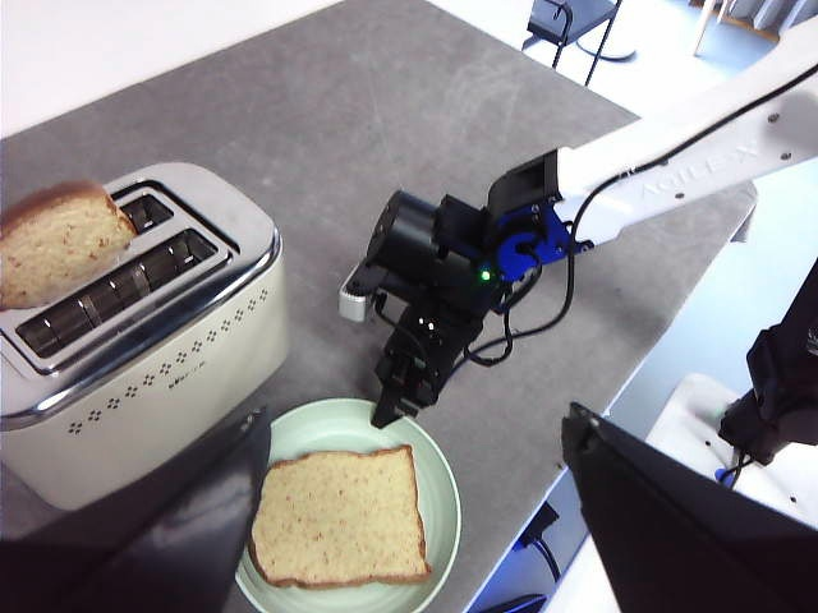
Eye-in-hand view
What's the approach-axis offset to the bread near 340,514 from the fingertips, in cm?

28.9 cm

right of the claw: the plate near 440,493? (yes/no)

yes

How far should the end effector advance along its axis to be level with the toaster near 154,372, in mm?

249 mm

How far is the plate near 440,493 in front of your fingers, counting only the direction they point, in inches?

12.3 in

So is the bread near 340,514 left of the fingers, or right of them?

left

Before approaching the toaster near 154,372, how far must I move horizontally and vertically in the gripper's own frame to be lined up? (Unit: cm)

18.4 cm left, 11.3 cm down

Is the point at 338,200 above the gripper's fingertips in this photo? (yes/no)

yes

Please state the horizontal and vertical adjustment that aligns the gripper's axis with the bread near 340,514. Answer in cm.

6.7 cm left, 26.8 cm down

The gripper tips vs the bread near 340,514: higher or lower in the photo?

higher

